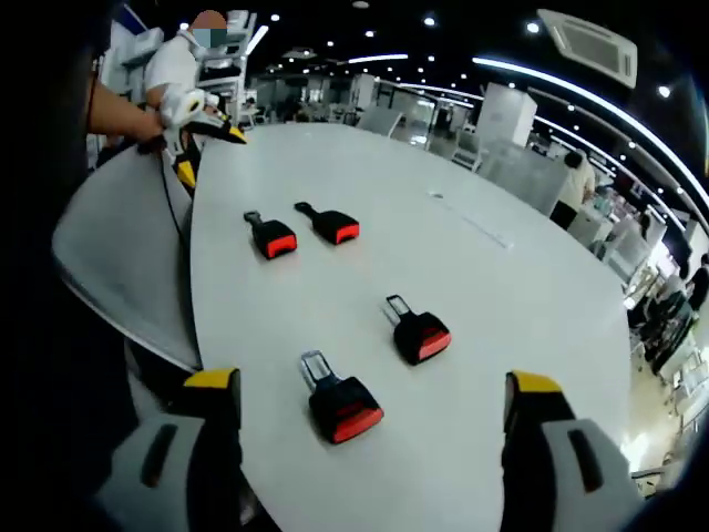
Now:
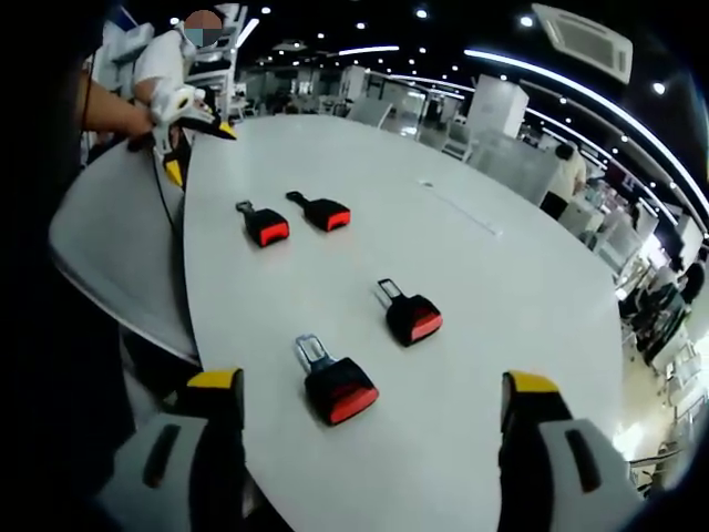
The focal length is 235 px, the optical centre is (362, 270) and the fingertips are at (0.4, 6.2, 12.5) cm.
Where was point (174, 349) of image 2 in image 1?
[177, 360]
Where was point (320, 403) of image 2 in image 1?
[324, 422]
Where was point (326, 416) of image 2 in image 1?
[329, 435]
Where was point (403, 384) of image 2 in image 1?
[410, 403]
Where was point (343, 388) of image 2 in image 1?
[348, 408]
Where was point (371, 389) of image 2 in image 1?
[376, 410]
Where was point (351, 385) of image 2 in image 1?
[356, 404]
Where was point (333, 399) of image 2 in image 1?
[338, 418]
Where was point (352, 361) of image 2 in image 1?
[358, 381]
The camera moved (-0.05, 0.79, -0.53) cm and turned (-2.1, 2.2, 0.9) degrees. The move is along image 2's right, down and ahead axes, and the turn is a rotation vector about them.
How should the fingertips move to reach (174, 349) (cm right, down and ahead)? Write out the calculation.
Match in image 1: (177, 360)
Lens distortion: too large to triangulate
Depth ≈ 16.0 cm
Right of the camera ≈ -17.9 cm
Down from the camera ≈ 7.5 cm
Offset = (right, down, depth) - fingertips = (-17.9, 7.5, 16.0) - (0.4, 6.2, 12.5) = (-18.3, 1.3, 3.5) cm
Between the fingers? no
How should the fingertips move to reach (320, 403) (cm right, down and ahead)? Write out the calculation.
Match in image 1: (324, 422)
Lens distortion: too large to triangulate
Depth ≈ 16.3 cm
Right of the camera ≈ -3.3 cm
Down from the camera ≈ 10.6 cm
Offset = (right, down, depth) - fingertips = (-3.3, 10.6, 16.3) - (0.4, 6.2, 12.5) = (-3.7, 4.4, 3.8) cm
Between the fingers? no
